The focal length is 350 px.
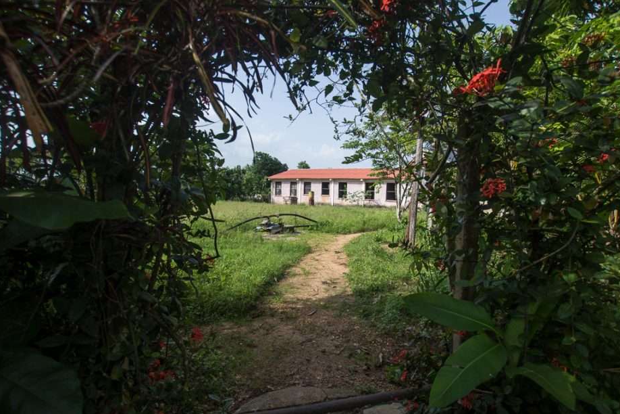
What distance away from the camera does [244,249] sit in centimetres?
785

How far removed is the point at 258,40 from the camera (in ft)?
3.39

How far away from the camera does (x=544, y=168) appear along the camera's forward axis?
119 centimetres

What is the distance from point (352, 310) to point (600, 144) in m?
3.64

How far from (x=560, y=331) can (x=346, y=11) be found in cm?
143

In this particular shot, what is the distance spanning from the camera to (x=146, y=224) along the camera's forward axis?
3.69 feet

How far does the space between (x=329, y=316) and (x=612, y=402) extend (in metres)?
3.23

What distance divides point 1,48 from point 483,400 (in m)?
1.88

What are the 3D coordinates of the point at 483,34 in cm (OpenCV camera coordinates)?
(82, -82, 161)

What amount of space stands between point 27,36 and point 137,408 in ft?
3.74

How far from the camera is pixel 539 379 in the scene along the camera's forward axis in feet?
3.84

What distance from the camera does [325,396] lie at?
2539 mm

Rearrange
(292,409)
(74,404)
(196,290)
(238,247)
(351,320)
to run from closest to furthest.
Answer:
(74,404) < (196,290) < (292,409) < (351,320) < (238,247)

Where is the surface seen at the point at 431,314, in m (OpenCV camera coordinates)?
(0.49, 0.44, 1.39)

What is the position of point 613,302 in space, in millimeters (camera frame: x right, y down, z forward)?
(1282, 404, 1412)

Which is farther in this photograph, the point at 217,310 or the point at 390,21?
the point at 217,310

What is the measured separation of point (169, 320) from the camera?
4.20 ft

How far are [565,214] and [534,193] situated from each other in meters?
0.21

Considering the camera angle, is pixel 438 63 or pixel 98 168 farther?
pixel 438 63

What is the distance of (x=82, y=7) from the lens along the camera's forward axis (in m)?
0.89

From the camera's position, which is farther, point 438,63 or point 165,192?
point 438,63

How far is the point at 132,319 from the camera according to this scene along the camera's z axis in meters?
1.14

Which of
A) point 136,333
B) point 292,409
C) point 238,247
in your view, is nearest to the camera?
point 136,333
